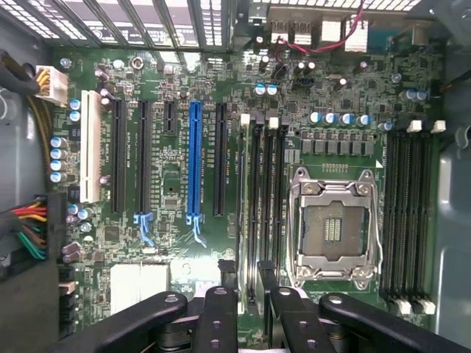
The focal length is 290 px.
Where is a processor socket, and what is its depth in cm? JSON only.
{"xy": [333, 232], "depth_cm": 24.3}
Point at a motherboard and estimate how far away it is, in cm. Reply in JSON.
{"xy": [291, 159], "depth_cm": 24.1}
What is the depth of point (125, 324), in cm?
8.2
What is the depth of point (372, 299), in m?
0.25
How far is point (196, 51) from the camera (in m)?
0.23
